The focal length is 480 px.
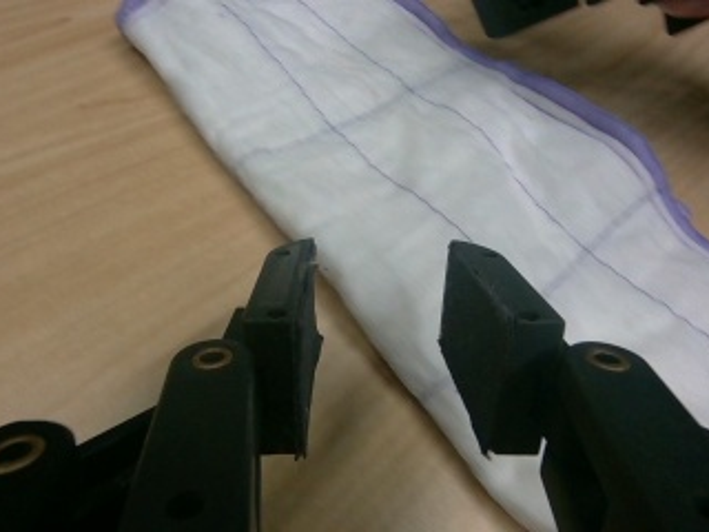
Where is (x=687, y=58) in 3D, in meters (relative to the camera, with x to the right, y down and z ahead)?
(0.182, -0.113, 0.268)

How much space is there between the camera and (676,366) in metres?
0.153

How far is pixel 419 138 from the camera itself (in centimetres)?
19.1

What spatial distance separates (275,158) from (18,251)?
8.4cm

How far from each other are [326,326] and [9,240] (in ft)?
0.327

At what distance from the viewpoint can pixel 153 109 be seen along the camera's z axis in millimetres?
182

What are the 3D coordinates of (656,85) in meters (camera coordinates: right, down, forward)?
(0.153, -0.091, 0.247)

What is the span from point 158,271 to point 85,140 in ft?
0.212

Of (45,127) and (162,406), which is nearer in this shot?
(162,406)

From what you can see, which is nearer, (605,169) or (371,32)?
(605,169)

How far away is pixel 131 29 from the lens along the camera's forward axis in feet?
0.613

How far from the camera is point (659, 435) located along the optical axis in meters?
0.057

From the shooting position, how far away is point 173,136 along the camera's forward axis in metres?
0.176

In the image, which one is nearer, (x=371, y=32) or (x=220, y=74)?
(x=220, y=74)

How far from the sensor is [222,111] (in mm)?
172

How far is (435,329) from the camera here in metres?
0.143

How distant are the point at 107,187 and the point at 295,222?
66 millimetres

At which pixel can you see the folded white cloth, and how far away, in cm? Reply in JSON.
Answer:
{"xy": [486, 189], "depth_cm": 18.1}
